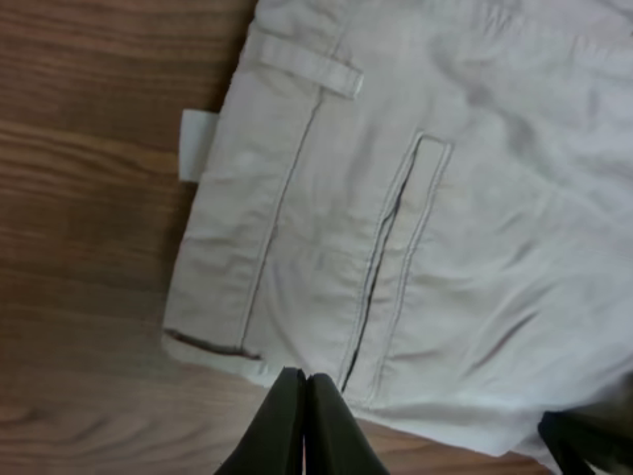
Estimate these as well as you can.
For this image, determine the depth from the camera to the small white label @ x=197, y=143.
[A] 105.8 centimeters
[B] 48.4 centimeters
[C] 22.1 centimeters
[C]
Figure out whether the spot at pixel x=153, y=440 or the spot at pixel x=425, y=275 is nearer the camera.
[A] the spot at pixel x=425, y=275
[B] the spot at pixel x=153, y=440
[A]
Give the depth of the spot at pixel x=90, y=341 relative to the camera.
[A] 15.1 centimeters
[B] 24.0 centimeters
[B]
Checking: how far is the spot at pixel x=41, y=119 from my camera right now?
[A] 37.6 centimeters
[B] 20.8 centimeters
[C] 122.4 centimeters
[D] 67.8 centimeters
[B]
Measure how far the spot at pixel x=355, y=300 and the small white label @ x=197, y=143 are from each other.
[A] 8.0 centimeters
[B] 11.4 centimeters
[B]
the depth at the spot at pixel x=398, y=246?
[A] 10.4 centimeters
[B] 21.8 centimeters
[B]
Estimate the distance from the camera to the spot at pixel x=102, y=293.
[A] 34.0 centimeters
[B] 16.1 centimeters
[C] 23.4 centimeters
[C]
